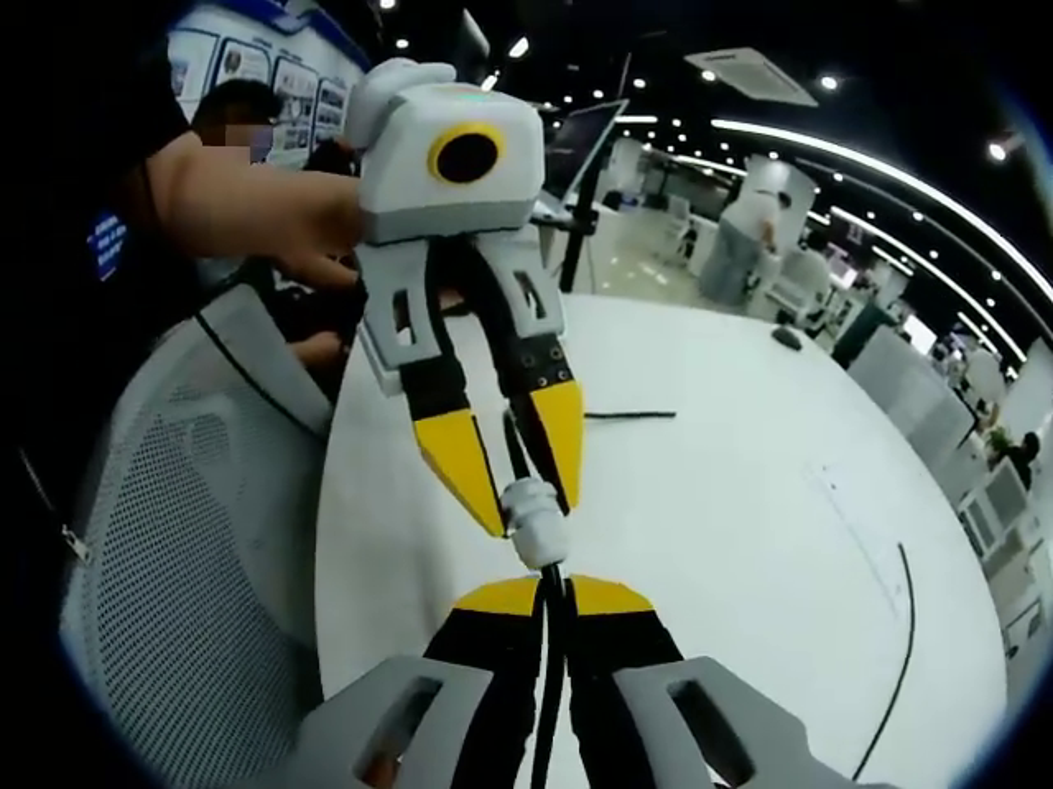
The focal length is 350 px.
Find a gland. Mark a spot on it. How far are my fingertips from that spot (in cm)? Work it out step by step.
Where the fingertips would meet: at (551, 565), depth: about 12.5 cm
Gland: at (537, 523), depth: about 11.3 cm
Ahead = object depth - fingertip depth = 11.3 - 12.5 = -1.2 cm
Right of the fingertips: about -0.5 cm
Down from the fingertips: about -2.2 cm
Total distance = sqrt(ahead^2 + right^2 + down^2) = sqrt((-1.2)^2 + (-0.5)^2 + (-2.2)^2) = 2.6 cm
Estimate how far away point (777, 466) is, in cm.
37.0
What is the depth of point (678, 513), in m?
0.295
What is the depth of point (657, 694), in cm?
4.3
